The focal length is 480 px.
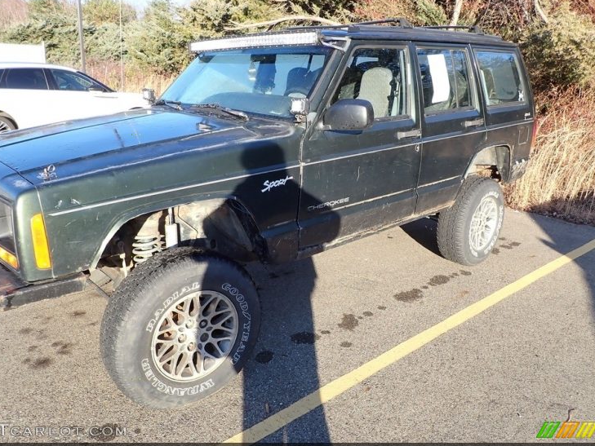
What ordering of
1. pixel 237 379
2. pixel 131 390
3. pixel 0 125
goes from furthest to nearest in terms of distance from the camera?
pixel 0 125 > pixel 237 379 > pixel 131 390

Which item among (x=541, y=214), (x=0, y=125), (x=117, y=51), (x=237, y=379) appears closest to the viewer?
(x=237, y=379)

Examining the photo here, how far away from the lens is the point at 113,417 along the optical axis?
267 cm

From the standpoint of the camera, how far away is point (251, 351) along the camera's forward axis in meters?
2.99

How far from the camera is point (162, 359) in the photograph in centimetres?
274

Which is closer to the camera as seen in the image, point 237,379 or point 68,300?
point 237,379

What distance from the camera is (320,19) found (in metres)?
12.8

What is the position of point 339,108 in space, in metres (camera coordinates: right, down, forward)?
(0.26, -0.73, 3.02)

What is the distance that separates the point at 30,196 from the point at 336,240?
2.04 m

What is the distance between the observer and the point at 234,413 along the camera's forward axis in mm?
2748

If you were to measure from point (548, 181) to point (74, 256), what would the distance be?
22.5 feet

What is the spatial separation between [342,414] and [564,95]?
29.1 feet

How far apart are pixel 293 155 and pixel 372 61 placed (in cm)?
109

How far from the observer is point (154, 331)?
2564 millimetres

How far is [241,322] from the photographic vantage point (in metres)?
2.89

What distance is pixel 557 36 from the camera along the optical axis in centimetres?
835

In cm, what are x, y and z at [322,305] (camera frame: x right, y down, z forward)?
(21, 69, 400)

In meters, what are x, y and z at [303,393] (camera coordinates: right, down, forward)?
(0.03, 1.04, 2.93)

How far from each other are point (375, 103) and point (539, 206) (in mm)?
4592

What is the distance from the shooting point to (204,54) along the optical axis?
410cm

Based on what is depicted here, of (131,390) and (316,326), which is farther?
(316,326)

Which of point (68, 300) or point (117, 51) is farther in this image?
point (117, 51)

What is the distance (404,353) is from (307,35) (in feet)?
7.54
